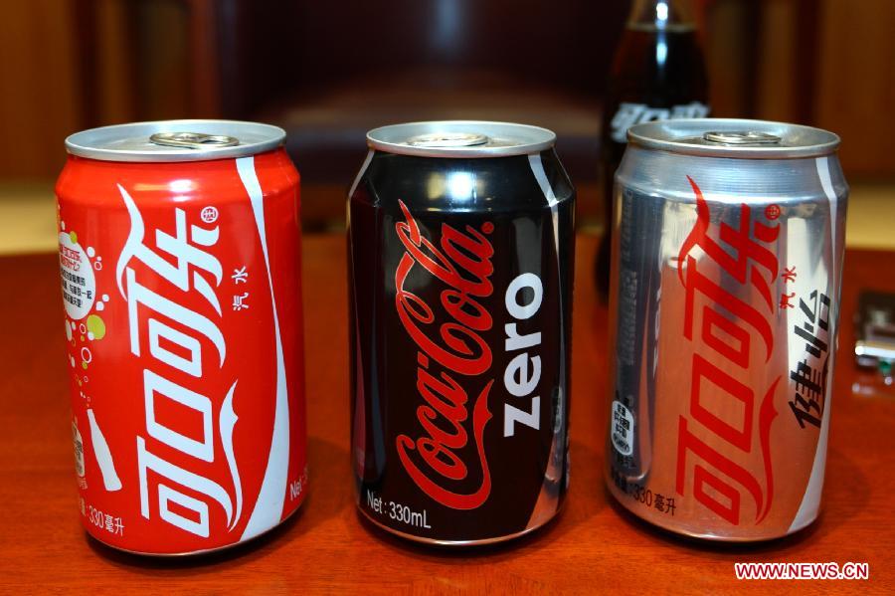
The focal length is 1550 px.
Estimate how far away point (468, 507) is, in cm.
43.2
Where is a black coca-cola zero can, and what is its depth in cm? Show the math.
Pixel: (461, 330)
Edge pixels: (458, 542), (461, 121)
Span in pixels = √((461 − 458)² + (542 − 121)²) = 421 px
Physical span ≈ 11.5 cm
Distance = focal length × physical span ÷ span in pixels = 1550 × 11.5 ÷ 421 = 42.3 cm
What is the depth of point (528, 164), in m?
0.418
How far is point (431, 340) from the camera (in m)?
0.419
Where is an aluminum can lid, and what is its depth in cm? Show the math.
Pixel: (175, 141)
Edge pixels: (66, 145), (284, 137)
Span in pixels = √((284 − 66)² + (145 − 137)²) = 218 px
Physical span ≈ 6.2 cm
Distance = focal length × physical span ÷ span in pixels = 1550 × 6.2 ÷ 218 = 44.1 cm
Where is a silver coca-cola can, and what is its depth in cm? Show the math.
Pixel: (725, 324)
Edge pixels: (716, 539), (734, 121)
Span in pixels = √((734 − 716)² + (539 − 121)²) = 418 px
Physical span ≈ 11.6 cm
Distance = focal length × physical span ÷ span in pixels = 1550 × 11.6 ÷ 418 = 43.0 cm
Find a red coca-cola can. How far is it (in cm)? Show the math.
Pixel: (184, 332)
Edge pixels: (175, 120), (190, 553)
Span in pixels = √((190 − 175)² + (553 − 120)²) = 433 px
Physical span ≈ 11.7 cm
Distance = focal length × physical span ÷ span in pixels = 1550 × 11.7 ÷ 433 = 41.9 cm
